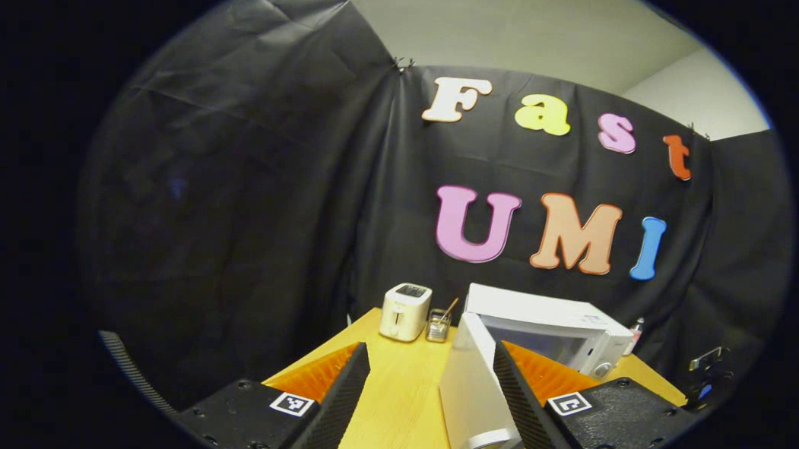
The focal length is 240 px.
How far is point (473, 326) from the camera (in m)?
0.389
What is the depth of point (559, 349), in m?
0.500
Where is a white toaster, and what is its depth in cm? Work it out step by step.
Location: (407, 296)
Endpoints: (382, 307), (426, 316)
Apparent size = sqrt((426 - 382)^2 + (316 - 307)^2) = 45 px
True size ≈ 13.4 cm
Distance = focal length * true size / apparent size = 240 * 13.4 / 45 = 71.5 cm
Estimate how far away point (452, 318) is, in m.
0.872
